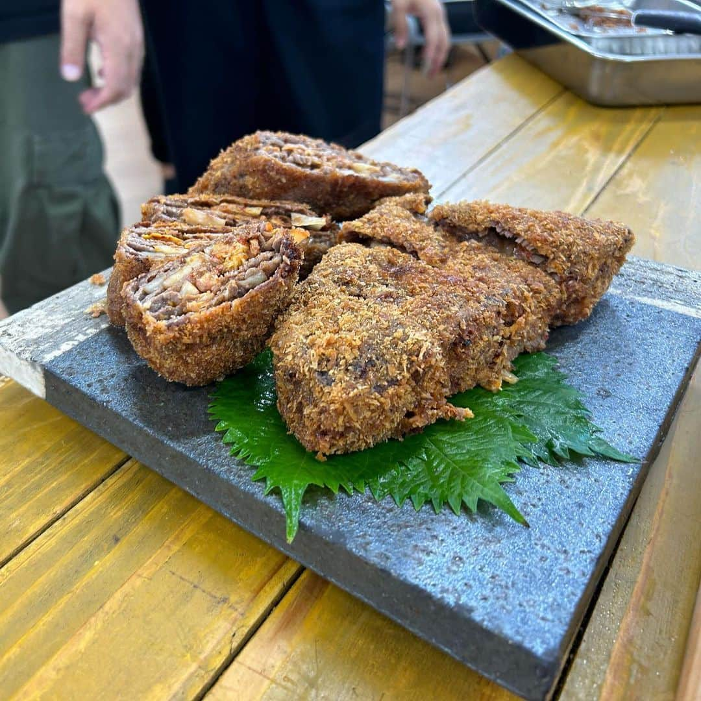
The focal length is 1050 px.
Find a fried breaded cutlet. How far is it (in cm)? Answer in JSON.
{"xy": [381, 348], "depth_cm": 36.0}
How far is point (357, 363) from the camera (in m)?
0.36
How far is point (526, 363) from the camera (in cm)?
39.9
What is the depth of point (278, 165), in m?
0.44
